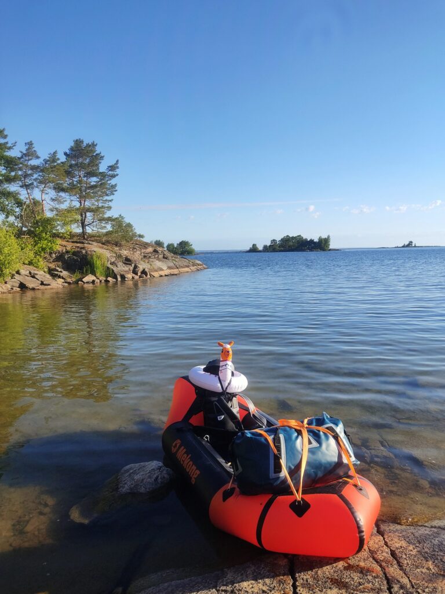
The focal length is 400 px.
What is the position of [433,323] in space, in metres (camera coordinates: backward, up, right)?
(-13.84, -0.90, 7.24)

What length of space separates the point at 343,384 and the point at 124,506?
17.0 feet

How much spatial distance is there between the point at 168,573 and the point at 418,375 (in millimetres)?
6939

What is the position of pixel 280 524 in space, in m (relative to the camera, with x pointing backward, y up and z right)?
(-3.40, -1.92, 0.49)

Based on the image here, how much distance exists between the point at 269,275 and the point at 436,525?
3812 cm

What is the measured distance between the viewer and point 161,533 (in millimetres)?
4102

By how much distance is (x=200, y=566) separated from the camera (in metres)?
3.58

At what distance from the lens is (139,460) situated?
556cm

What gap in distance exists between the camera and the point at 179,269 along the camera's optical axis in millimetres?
50156

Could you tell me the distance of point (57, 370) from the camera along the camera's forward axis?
9.65 metres

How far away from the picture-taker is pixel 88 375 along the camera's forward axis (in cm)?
934

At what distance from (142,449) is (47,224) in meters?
35.7

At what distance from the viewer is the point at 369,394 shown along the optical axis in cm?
767

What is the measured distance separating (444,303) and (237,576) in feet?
60.3

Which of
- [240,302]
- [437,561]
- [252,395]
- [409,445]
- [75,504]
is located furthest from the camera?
[240,302]

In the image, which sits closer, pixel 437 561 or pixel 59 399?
pixel 437 561

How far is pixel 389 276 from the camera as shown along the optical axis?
3459 cm

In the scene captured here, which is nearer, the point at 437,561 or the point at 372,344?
the point at 437,561

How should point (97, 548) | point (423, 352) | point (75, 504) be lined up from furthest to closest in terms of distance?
point (423, 352)
point (75, 504)
point (97, 548)

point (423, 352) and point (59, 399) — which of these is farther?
point (423, 352)

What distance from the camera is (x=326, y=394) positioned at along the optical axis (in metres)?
7.69

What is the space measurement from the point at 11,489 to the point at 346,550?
12.9 feet

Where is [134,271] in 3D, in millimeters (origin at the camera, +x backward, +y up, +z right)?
(-41031, 2619, -8975)
